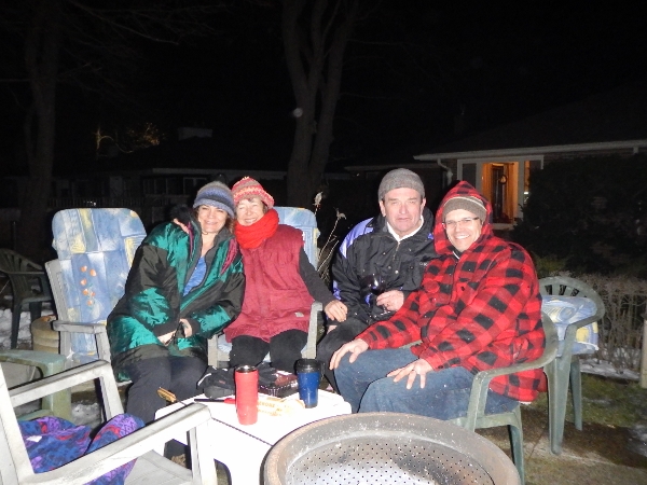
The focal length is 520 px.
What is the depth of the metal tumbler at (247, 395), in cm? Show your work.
Edge pixels: (246, 365), (246, 425)
Real size ≈ 19.6 cm
Apparent size = 425 − 365 = 60 px
Distance = focal length × real size ÷ apparent size = 520 × 19.6 ÷ 60 = 169.9 cm
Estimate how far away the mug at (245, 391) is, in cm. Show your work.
Edge pixels: (246, 365), (246, 425)
Real size ≈ 19.6 cm
Apparent size = 425 − 365 = 60 px
Distance = focal length × real size ÷ apparent size = 520 × 19.6 ÷ 60 = 169.9 cm
